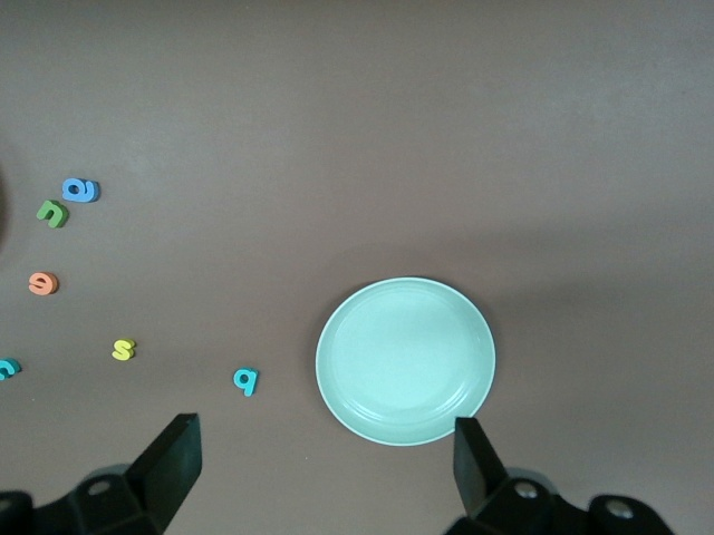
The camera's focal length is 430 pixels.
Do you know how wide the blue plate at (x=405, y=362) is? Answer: 197 mm.
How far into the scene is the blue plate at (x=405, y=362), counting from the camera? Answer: 496 mm.
